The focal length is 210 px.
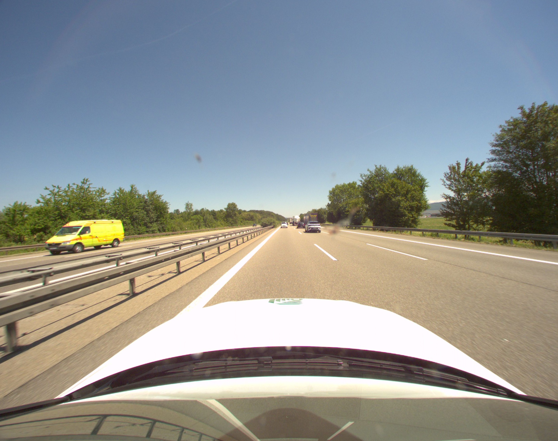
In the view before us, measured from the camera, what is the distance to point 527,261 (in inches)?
297

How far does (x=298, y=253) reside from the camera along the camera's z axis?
9980 mm

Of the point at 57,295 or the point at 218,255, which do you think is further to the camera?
the point at 218,255

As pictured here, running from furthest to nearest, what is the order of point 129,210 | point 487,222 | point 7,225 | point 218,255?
point 129,210 → point 7,225 → point 487,222 → point 218,255

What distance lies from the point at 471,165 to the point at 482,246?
1405cm

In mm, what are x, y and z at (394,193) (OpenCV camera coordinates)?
(17558, -3949, 32696)

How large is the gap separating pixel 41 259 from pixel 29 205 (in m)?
13.2

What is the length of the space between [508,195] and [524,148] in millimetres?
3387

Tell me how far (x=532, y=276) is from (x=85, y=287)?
999cm

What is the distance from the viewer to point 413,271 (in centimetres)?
617

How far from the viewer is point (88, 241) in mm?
17274

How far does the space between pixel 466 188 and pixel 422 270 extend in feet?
65.3

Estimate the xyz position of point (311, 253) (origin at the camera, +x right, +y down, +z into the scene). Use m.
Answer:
(1.31, 1.59, 9.68)

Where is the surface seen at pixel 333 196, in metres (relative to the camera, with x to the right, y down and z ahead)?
(16.45, -7.22, 68.08)

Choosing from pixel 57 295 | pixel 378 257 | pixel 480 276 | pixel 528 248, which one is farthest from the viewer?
pixel 528 248

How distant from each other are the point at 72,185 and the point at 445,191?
149 feet

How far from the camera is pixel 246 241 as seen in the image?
56.8 feet

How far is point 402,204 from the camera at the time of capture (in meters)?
30.7

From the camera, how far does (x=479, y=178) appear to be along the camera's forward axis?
19.9 m

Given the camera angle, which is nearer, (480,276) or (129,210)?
(480,276)

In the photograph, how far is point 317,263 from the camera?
7.54 metres

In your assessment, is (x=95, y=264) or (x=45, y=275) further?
(x=95, y=264)

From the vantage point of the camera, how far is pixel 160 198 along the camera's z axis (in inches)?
1642
